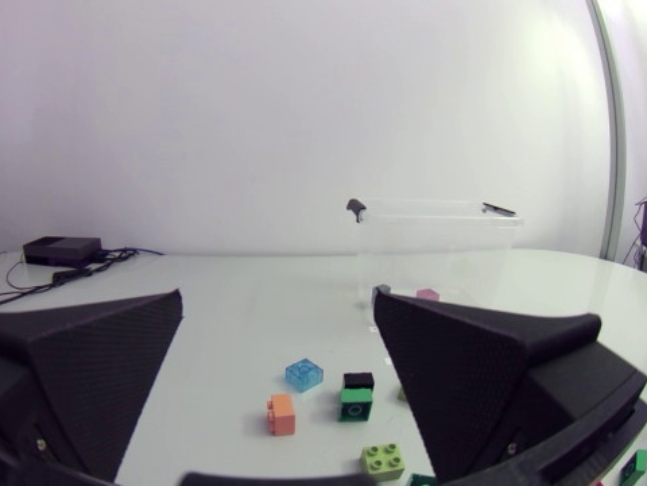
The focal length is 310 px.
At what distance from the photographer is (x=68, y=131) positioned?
2.040 feet

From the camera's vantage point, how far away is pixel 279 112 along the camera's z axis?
0.713 metres

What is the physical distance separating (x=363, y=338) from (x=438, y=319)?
385 mm

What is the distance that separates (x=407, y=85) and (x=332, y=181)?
1.124 feet

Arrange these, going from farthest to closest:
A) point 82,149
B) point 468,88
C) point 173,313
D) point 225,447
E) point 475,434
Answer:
1. point 468,88
2. point 82,149
3. point 225,447
4. point 173,313
5. point 475,434

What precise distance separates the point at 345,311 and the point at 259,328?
0.153 meters

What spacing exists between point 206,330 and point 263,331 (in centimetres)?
8.8

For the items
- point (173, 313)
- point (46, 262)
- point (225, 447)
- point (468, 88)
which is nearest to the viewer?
point (173, 313)

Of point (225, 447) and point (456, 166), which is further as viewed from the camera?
point (456, 166)

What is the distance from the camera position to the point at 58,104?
59.0 centimetres

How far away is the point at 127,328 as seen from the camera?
63 millimetres

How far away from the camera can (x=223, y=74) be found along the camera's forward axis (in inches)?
26.06

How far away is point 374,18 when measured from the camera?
66.5 centimetres

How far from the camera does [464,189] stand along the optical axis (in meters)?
0.840

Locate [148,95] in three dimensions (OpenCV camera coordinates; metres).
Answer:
(-0.452, -0.391, 0.643)

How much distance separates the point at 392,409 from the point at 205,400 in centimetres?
20.5

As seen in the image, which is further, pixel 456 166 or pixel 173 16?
pixel 456 166

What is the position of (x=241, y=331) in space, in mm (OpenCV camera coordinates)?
(-120, 136, 440)

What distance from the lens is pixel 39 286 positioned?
438 mm

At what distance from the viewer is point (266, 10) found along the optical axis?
24.51 inches

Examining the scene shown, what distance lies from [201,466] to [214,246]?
64.0 cm

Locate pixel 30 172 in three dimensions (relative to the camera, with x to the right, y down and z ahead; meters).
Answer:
(-0.935, -0.214, 0.625)
